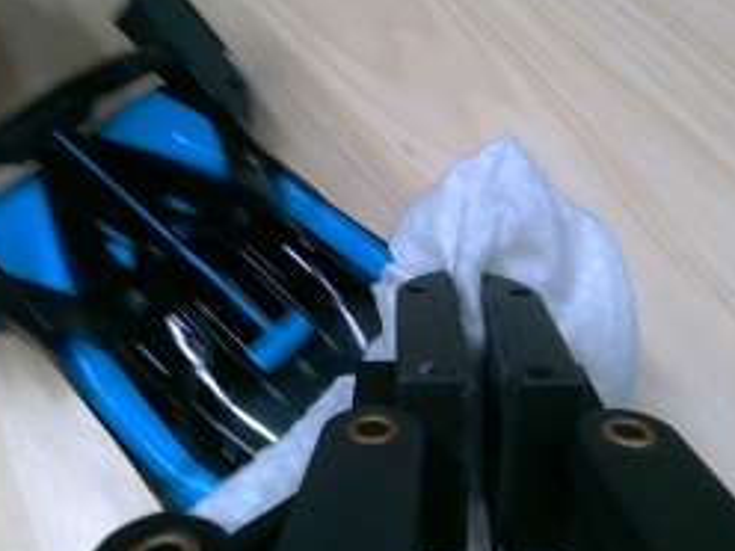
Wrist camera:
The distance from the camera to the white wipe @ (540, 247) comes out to 9.6 centimetres.
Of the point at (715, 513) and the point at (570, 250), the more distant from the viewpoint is the point at (570, 250).
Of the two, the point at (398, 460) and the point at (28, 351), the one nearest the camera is the point at (398, 460).
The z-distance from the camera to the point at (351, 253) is 11.7 centimetres.
